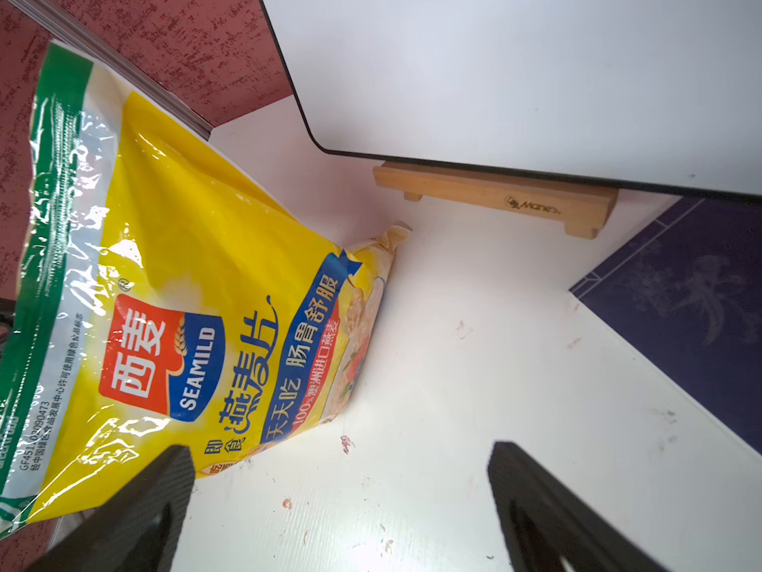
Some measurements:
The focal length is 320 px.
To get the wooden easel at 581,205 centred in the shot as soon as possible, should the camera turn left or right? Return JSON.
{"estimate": "right"}
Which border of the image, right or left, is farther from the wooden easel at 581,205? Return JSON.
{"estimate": "left"}
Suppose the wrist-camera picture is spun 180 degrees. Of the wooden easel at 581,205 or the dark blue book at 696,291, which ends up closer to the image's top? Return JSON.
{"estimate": "the dark blue book"}
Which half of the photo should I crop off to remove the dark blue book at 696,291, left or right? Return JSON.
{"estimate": "right"}
